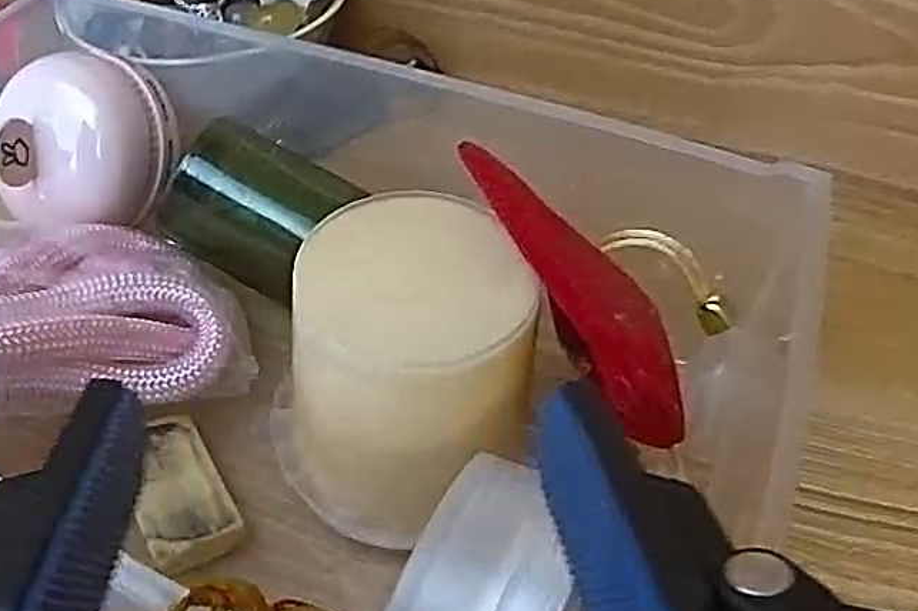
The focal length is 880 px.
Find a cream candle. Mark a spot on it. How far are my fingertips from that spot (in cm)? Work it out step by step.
Where the fingertips would meet: at (343, 428), depth ≈ 12.9 cm
Cream candle: at (417, 309), depth ≈ 18.0 cm
Forward = object depth - fingertip depth = 18.0 - 12.9 = 5.1 cm
Right of the fingertips ≈ 1.6 cm
Down from the fingertips ≈ -1.1 cm
Straight-line distance = sqrt(forward^2 + right^2 + down^2) = sqrt(5.1^2 + 1.6^2 + (-1.1)^2) = 5.5 cm
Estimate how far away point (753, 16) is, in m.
0.30
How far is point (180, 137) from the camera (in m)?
0.30
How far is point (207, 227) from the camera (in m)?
0.25
